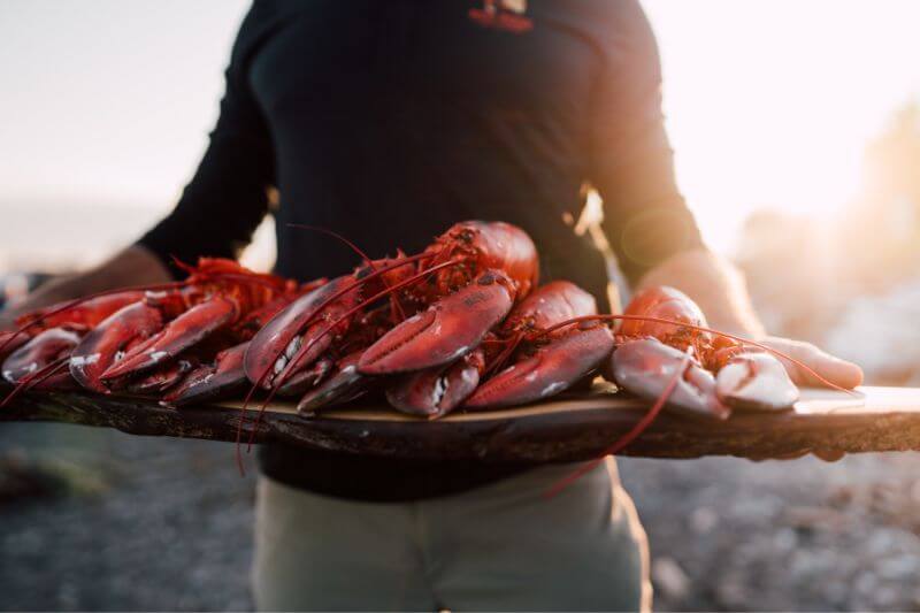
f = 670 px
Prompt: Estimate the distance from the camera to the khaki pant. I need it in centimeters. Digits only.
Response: 66.8

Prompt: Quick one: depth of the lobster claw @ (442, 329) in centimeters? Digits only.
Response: 46.0

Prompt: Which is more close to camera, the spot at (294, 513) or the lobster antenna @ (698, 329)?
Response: lobster antenna @ (698, 329)

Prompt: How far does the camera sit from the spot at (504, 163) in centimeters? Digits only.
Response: 70.9

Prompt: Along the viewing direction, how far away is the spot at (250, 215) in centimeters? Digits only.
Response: 88.3

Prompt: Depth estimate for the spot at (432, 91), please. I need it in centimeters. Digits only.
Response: 69.4

